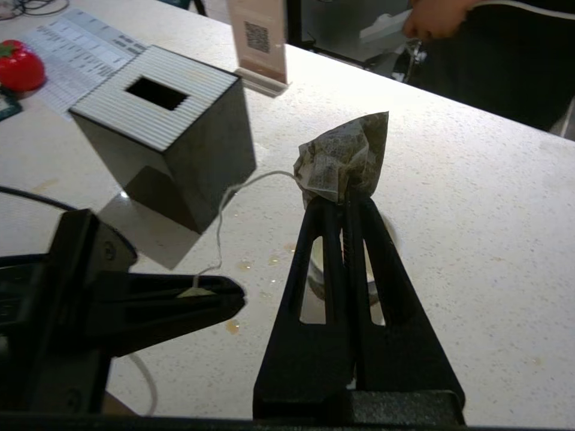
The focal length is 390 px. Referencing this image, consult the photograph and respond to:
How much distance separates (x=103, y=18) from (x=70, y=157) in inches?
14.71

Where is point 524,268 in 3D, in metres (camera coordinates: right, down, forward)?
(0.277, 0.062, 0.432)

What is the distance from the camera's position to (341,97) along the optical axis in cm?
61.5

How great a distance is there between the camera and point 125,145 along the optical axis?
40.2 centimetres

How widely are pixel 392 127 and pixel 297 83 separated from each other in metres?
0.181

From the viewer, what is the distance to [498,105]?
2.294ft

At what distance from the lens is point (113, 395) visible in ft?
1.314

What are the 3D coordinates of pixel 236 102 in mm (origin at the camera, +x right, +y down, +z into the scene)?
(-57, -127, 435)

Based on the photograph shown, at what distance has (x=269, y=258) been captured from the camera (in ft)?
1.543

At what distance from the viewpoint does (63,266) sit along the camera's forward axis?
184 millimetres

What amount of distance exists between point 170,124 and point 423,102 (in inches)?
15.73

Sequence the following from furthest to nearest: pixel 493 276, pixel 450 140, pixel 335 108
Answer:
pixel 335 108 → pixel 450 140 → pixel 493 276

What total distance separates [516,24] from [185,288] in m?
0.698

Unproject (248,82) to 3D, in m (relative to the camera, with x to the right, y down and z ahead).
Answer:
(-0.065, -0.224, 0.652)

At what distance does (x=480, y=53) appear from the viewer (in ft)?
2.209

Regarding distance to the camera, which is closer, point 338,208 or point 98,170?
point 338,208

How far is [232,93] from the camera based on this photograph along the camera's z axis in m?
0.421

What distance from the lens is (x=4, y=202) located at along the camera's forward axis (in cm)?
55.0

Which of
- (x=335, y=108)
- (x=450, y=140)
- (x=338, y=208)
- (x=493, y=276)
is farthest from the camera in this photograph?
(x=335, y=108)

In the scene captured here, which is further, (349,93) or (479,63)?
(479,63)

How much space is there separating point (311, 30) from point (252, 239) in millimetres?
1450

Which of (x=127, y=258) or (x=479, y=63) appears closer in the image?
(x=127, y=258)

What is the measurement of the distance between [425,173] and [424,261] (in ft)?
0.441
